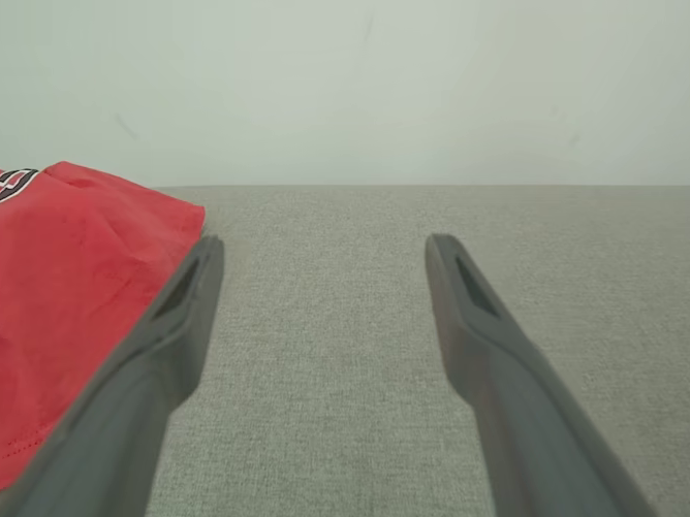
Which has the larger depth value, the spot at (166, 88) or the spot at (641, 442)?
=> spot at (166, 88)
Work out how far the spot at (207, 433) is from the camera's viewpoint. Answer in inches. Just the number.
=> 10
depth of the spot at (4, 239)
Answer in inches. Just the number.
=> 10
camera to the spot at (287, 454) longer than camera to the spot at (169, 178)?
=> No
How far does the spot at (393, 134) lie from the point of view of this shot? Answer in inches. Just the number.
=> 26
